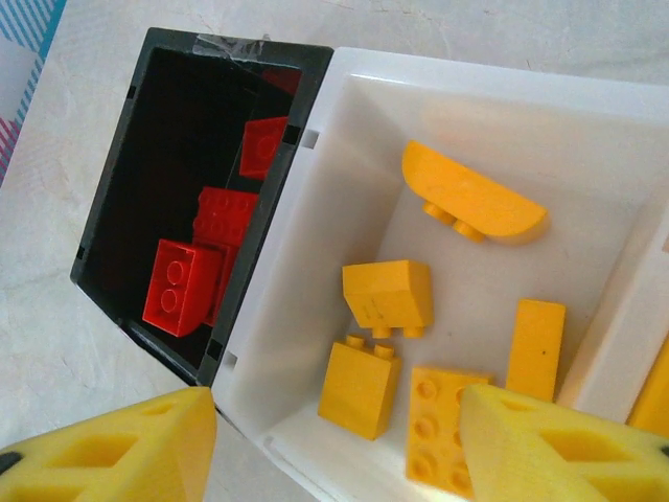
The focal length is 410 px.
What displacement of the yellow lego at x=467, y=201, in camera-frame left/right, up/down and forward/back, would make it coincide with the red lego at x=186, y=269? In mm, please.
133 to the left; 29 down; 62 forward
The small red studded plastic brick at x=226, y=209 is the target. Which way does the yellow lego at x=467, y=201 have to move in the image to reach it, right or left?
left
Is the red lego at x=186, y=269 thinner than 88 millimeters across?
Yes
